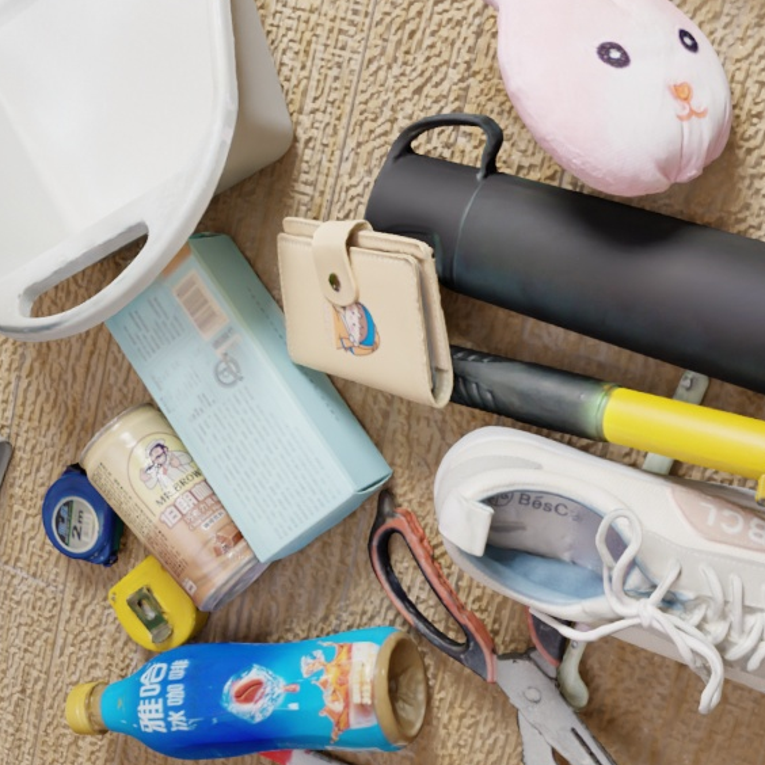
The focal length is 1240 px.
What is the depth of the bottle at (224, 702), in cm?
70.7
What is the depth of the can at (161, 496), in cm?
71.5
